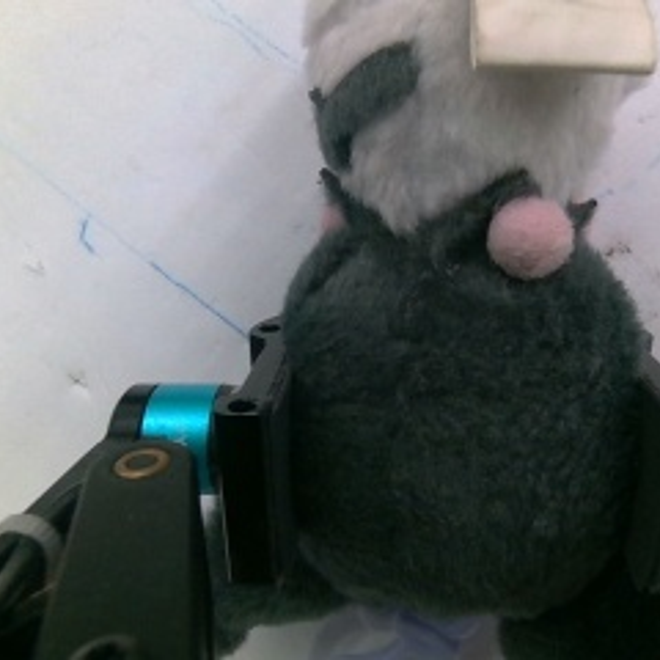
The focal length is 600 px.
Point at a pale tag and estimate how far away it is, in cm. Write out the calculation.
Position in the image: (562, 34)
Opposite edges: (471, 38), (655, 38)
Size in pixels = 655 - 471 = 184 px
Actual size ≈ 2.0 cm
Depth = focal length · actual size / size in pixels = 600 · 2.0 / 184 = 6.5 cm
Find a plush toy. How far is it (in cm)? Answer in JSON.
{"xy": [463, 372], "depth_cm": 7.7}
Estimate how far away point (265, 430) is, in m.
0.07
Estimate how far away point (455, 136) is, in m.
0.07
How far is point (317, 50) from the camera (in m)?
0.08
